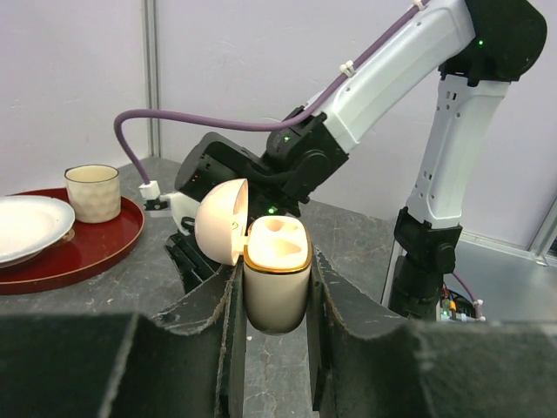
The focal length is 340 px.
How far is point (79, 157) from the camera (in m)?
0.80
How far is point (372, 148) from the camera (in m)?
0.79
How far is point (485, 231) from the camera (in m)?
0.77
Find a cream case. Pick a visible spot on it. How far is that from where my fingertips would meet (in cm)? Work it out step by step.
Where the fingertips would meet: at (279, 253), depth ~ 14.9 cm
Cream case: at (275, 248), depth ~ 11.4 cm
Ahead = object depth - fingertip depth = 11.4 - 14.9 = -3.5 cm
Right of the fingertips ~ -0.1 cm
Down from the fingertips ~ -0.6 cm
Distance = sqrt(ahead**2 + right**2 + down**2) = sqrt((-3.5)**2 + (-0.1)**2 + (-0.6)**2) = 3.6 cm
